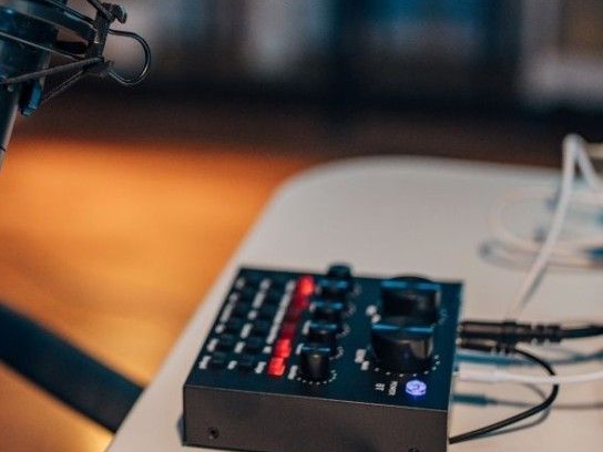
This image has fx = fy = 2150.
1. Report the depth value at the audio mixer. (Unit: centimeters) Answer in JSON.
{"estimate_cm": 94.2}
